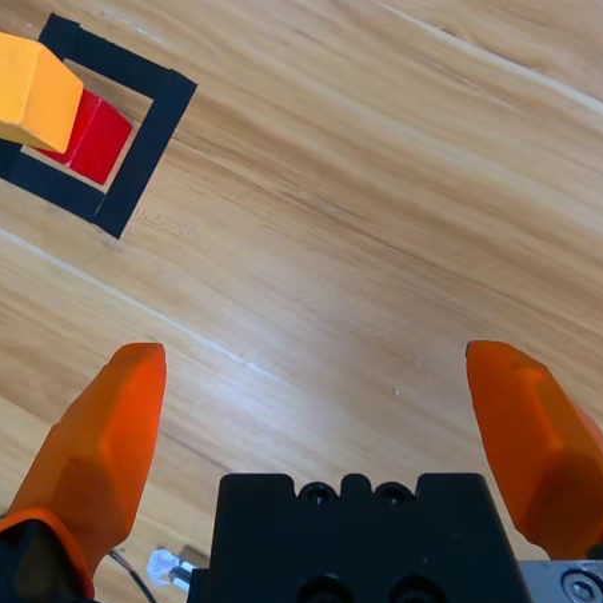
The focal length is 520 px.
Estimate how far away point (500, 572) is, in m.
0.067
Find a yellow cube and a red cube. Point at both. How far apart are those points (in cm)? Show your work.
Yellow cube: pixel (8, 84), depth ≈ 23.3 cm
Red cube: pixel (94, 138), depth ≈ 28.0 cm
Difference across the image ≈ 2.2 cm
Depth difference = 28.0 - 23.3 = 4.7 cm
Straight-line distance = √(difference across the image² + depth difference²) = √(2.2² + 4.7²) = 5.2 cm
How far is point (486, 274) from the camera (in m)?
0.293
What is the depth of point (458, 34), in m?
0.292
